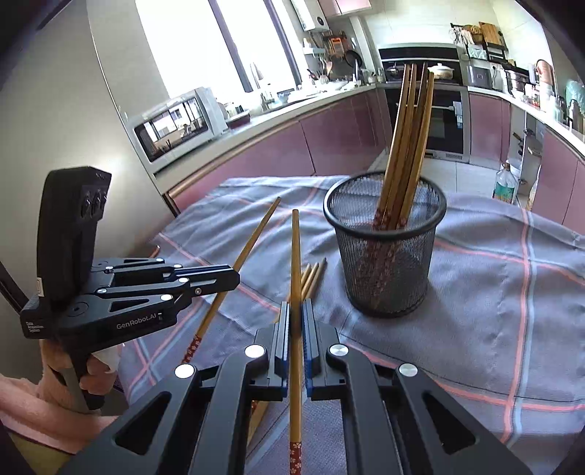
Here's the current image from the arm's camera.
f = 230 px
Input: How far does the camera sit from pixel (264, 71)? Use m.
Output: 1.541
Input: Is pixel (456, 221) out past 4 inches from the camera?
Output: yep
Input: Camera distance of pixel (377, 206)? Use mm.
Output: 176
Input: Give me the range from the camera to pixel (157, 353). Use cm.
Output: 21.8
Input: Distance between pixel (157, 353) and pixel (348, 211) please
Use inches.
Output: 10.5
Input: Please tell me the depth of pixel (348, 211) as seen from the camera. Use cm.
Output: 18.0
